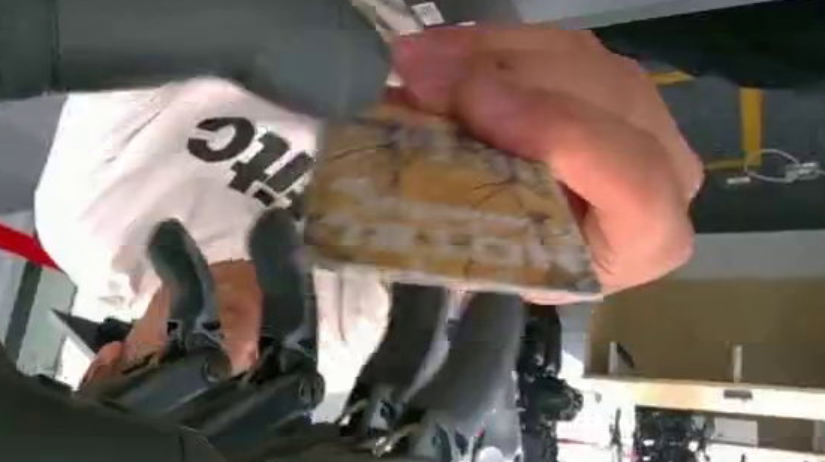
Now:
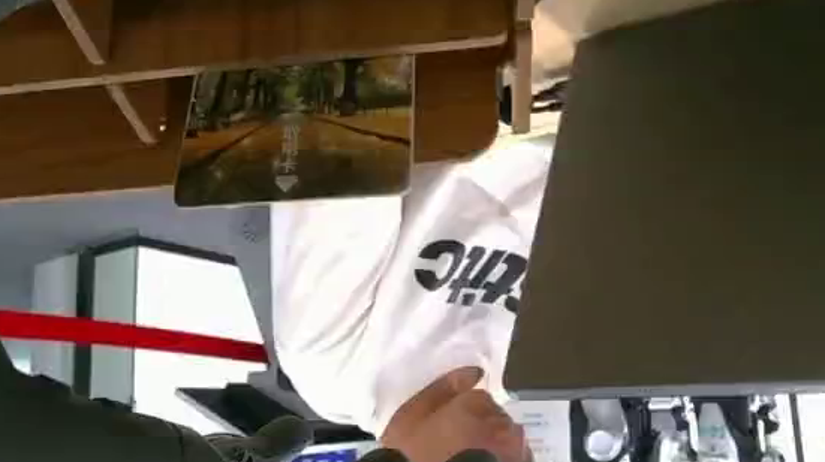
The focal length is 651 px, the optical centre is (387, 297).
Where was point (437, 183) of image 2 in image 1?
hidden
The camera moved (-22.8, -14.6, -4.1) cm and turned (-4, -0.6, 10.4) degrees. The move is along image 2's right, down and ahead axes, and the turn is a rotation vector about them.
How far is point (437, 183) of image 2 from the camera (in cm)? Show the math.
Match in image 1: hidden, so can't triangulate
Depth by eye ≈ 69.5 cm
